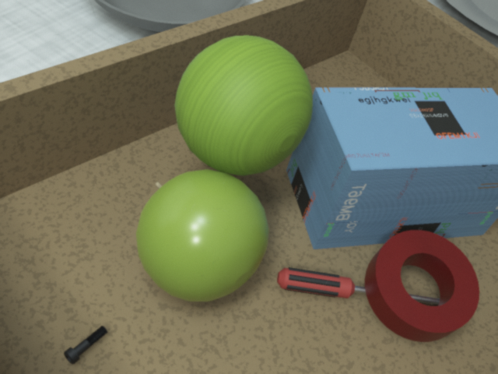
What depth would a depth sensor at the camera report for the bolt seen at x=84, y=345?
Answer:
11.0 inches
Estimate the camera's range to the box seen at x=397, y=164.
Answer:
12.0 inches
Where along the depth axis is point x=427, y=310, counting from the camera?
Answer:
12.2 inches
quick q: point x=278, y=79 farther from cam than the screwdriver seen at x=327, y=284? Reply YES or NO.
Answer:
NO
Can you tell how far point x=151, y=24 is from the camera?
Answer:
17.1 inches
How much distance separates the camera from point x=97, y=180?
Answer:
14.1 inches
